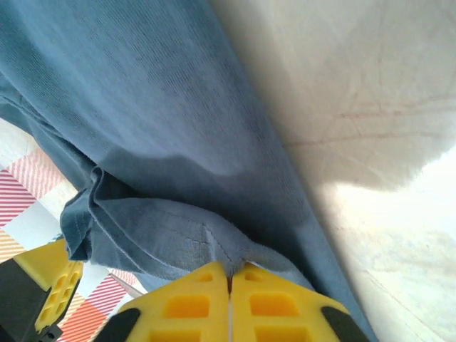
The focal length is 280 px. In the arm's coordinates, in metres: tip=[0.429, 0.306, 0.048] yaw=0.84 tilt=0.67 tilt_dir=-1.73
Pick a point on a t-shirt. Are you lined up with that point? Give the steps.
T-shirt: at (142, 106)
Spot straight below the gripper: (251, 243)
Offset right in the image ~ -0.050 m
Offset up in the image ~ 0.038 m
Image right, in the arm's axes = (cos(yaw), sin(yaw)) = (cos(0.84), sin(0.84)) = (0.667, 0.745)
Image up, in the arm's axes = (-sin(yaw), cos(yaw)) = (-0.745, 0.667)
Move = offset right * image right + offset up * image up = -0.050 * (0.667, 0.745) + 0.038 * (-0.745, 0.667) = (-0.062, -0.012) m
Goal = tip + move = (0.429, 0.306) + (-0.062, -0.012) = (0.367, 0.294) m
Length of the move = sqrt((-0.062)**2 + (-0.012)**2) = 0.063 m
Lined up (within 0.02 m)? 0.063 >= 0.02, so no
